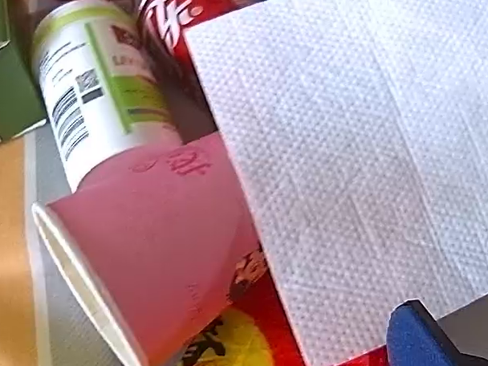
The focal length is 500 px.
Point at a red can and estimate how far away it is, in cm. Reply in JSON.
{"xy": [183, 10], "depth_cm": 21.0}
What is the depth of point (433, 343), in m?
0.087
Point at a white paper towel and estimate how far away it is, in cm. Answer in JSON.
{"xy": [385, 147], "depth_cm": 16.4}
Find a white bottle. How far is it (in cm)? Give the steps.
Position in the image: (95, 82)
Endpoints: (45, 106), (150, 65)
Apparent size = sqrt((150 - 45)**2 + (106 - 65)**2) = 113 px
True size ~ 4.8 cm
Depth = focal length * true size / apparent size = 500 * 4.8 / 113 = 21.2 cm
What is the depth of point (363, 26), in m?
0.173
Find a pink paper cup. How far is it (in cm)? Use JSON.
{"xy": [151, 243], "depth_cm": 14.6}
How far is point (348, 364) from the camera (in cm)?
13.5
